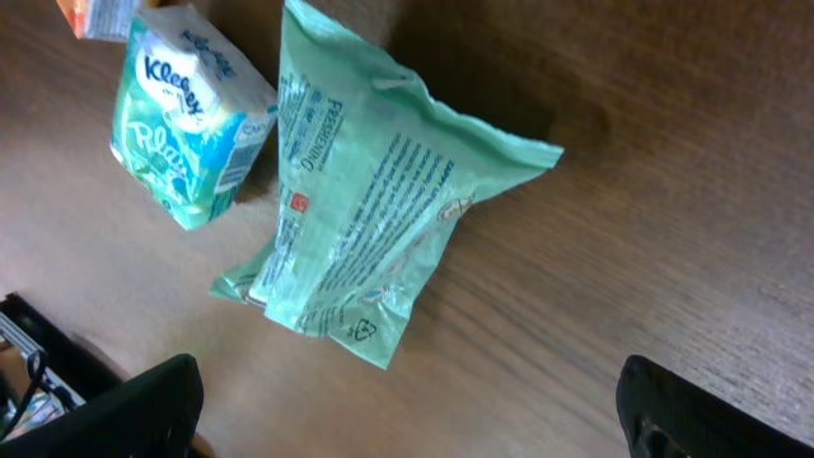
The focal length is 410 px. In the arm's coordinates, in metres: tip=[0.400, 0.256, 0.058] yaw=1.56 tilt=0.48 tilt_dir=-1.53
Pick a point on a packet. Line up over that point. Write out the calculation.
Packet: at (391, 160)
Spot straight below the gripper: (486, 258)
Offset right in the image ≈ -0.018 m
Offset up in the image ≈ 0.042 m
Image right, in the arm's axes = (cos(yaw), sin(yaw)) = (cos(1.56), sin(1.56)) = (0.011, 1.000)
Image up, in the arm's axes = (-sin(yaw), cos(yaw)) = (-1.000, 0.011)
Move = offset right × image right + offset up × image up = -0.018 × (0.011, 1.000) + 0.042 × (-1.000, 0.011) = (-0.042, -0.018) m
Target = tip + move = (0.400, 0.256) + (-0.042, -0.018) = (0.358, 0.238) m
Length of the move = √((-0.042)² + (-0.018)²) = 0.046 m
Already lined up (within 0.02 m)? 0.046 ≥ 0.02, so no
